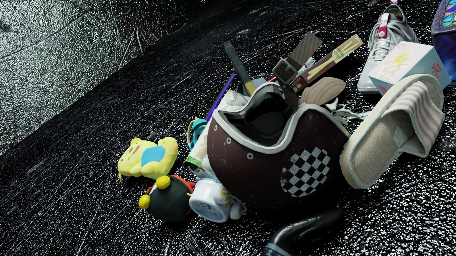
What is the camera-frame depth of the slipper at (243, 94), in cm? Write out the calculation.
Edges: (206, 119), (268, 83)
Physical span parallel to the image plane ≈ 20.8 cm
Apparent span = √((268 - 206)² + (119 - 83)²) = 72 px
Focal length ≈ 330 px
Depth = focal length × physical span / apparent span = 330 × 20.8 / 72 = 95.3 cm
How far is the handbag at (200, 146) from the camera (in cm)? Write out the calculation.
Edges: (232, 90), (198, 178)
Physical span parallel to the image plane ≈ 20.1 cm
Apparent span = √((232 - 198)² + (178 - 90)²) = 94 px
Depth = focal length × physical span / apparent span = 330 × 20.1 / 94 = 70.6 cm
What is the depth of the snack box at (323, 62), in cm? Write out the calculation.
Edges: (291, 87), (359, 37)
Physical span parallel to the image plane ≈ 22.3 cm
Apparent span = √((359 - 291)² + (87 - 37)²) = 84 px
Depth = focal length × physical span / apparent span = 330 × 22.3 / 84 = 87.6 cm
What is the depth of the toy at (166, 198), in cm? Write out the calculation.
Edges: (139, 198), (189, 198)
Physical span parallel to the image plane ≈ 10.7 cm
Apparent span = 189 - 139 = 50 px
Depth = focal length × physical span / apparent span = 330 × 10.7 / 50 = 70.6 cm
